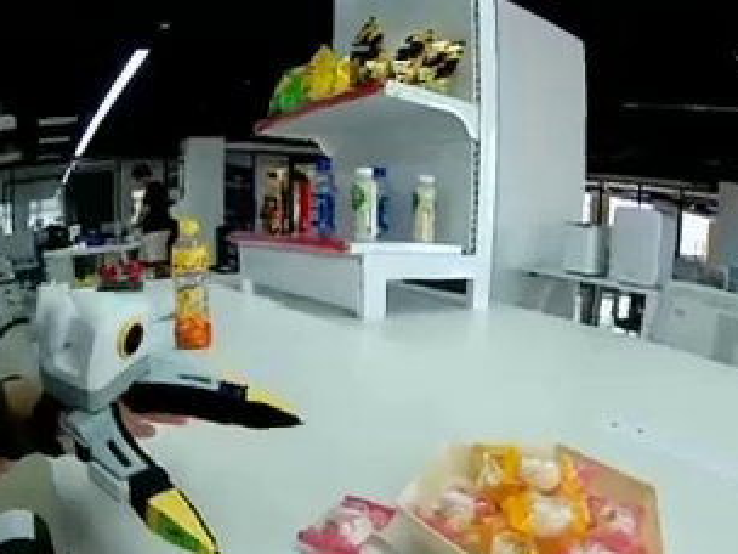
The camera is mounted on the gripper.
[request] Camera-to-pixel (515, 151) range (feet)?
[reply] ~9.9 feet
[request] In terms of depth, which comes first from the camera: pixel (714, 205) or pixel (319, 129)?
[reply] Pixel (319, 129)
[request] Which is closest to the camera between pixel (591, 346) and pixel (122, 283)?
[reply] Pixel (591, 346)
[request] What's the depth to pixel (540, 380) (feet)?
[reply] ~2.4 feet
